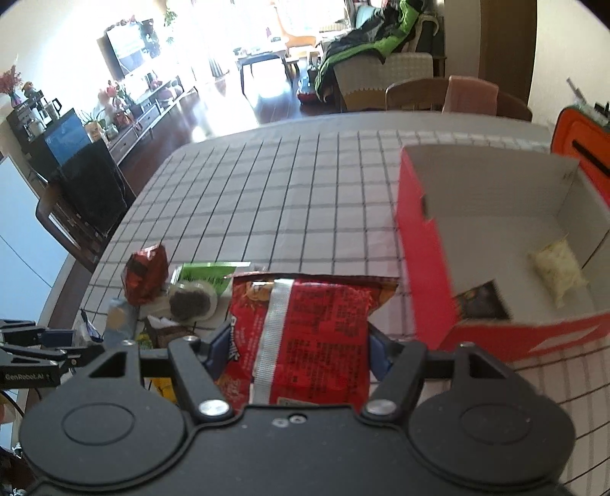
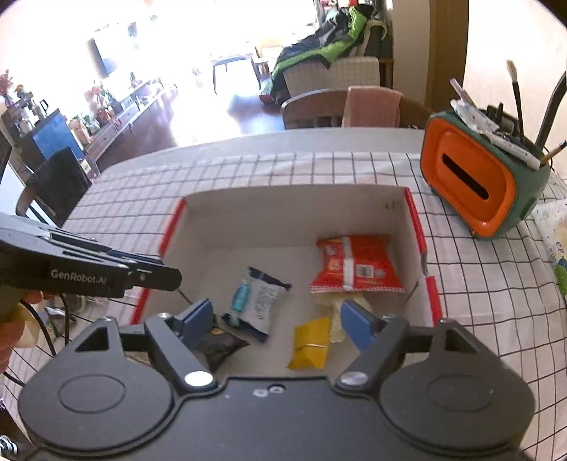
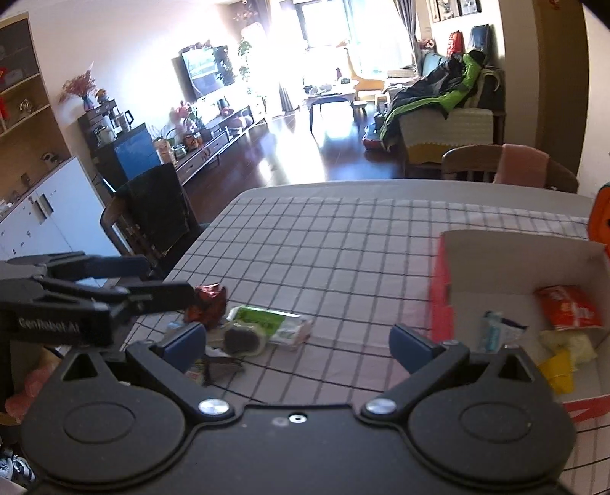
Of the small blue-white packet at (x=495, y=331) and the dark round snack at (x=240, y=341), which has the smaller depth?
The small blue-white packet, I think.
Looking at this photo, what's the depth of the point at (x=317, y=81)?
Roughly 3.73 m.
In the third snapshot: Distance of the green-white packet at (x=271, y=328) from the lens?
It's about 0.37 m away.
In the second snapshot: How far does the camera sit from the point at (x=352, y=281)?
About 0.27 m.
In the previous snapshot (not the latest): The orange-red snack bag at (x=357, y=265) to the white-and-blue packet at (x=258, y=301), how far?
Roughly 0.12 m in a straight line.
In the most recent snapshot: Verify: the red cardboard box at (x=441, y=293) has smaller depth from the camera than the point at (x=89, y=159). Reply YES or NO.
YES
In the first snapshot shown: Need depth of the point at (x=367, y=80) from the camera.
1.56 m, roughly.
